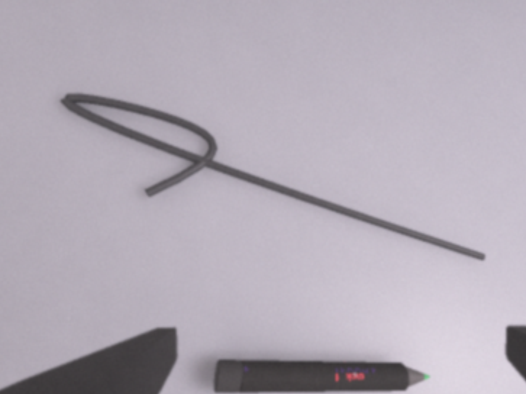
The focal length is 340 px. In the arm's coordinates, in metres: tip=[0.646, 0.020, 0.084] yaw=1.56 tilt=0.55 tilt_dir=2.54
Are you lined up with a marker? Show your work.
Marker: at (312, 377)
Spot straight below the gripper: (251, 334)
Offset right in the picture ≈ 0.033 m
Offset up in the picture ≈ -0.024 m
Picture right, in the arm's axes = (cos(yaw), sin(yaw)) = (cos(1.56), sin(1.56)) = (0.011, 1.000)
Picture up, in the arm's axes = (-sin(yaw), cos(yaw)) = (-1.000, 0.011)
Move = offset right × picture right + offset up × picture up = 0.033 × (0.011, 1.000) + (-0.024) × (-1.000, 0.011) = (0.024, 0.033) m
Goal = tip + move = (0.646, 0.020) + (0.024, 0.033) = (0.670, 0.053) m
Length of the move = √(0.024² + 0.033²) = 0.041 m
Lined up (within 0.02 m)? 0.041 ≥ 0.02, so no
